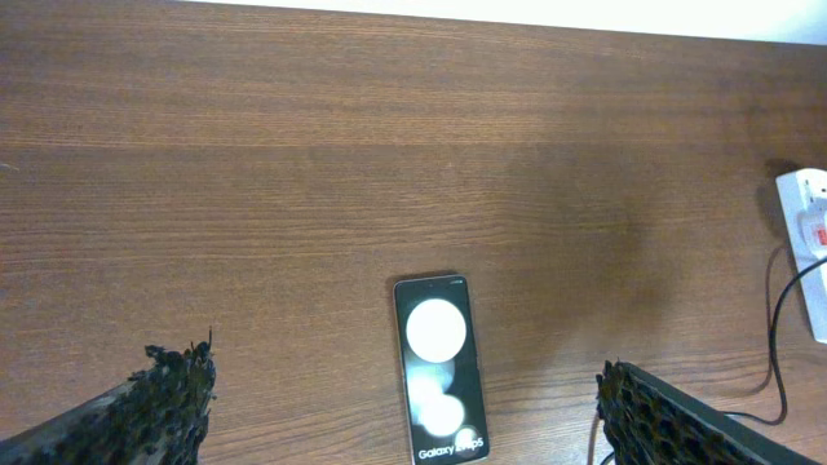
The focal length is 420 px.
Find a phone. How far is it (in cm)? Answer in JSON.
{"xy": [437, 346], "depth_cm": 38.2}
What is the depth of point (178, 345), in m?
0.341
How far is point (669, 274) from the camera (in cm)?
46.3
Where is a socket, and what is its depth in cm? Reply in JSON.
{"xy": [803, 185], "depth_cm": 50.1}
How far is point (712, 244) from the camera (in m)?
0.484
